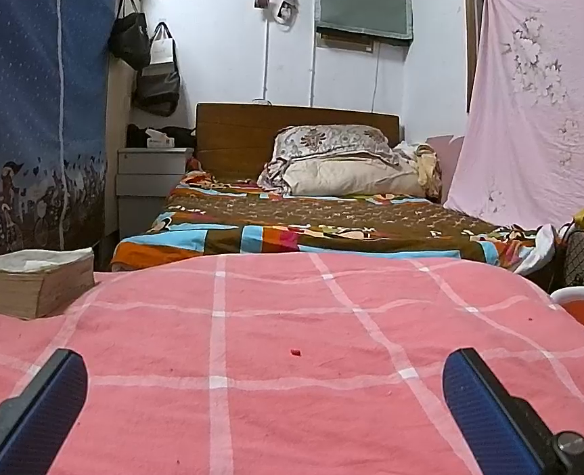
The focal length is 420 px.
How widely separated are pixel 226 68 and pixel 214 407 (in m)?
2.816

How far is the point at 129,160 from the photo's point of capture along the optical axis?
2.263 metres

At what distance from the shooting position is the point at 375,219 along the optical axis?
5.221ft

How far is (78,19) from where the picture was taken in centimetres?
130.8

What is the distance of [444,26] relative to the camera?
2.241 meters

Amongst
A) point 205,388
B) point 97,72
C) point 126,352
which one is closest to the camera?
point 205,388

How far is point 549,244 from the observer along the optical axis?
955mm

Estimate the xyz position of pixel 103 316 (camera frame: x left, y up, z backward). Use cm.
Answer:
(13.6, -5.7, -27.5)

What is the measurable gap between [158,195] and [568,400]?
2.331 meters

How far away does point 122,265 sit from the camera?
0.753 meters

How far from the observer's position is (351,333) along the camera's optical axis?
27.4 centimetres

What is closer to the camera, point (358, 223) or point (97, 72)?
point (358, 223)

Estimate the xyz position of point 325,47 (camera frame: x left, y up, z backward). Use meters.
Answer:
(-0.253, 1.347, -2.748)

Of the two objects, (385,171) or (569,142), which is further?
(385,171)

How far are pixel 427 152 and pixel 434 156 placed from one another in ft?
0.195

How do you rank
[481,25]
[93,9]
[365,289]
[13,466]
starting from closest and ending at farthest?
[13,466], [365,289], [93,9], [481,25]

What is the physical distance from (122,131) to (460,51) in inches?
81.63

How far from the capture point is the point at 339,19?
2.649m

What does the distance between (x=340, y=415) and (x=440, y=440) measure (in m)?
0.050

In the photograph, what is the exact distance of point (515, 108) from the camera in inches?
64.75

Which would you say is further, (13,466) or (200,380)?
(200,380)

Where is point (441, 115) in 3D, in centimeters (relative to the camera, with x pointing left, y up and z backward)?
(-93.4, 74.8, -238.6)

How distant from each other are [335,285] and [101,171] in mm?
1735
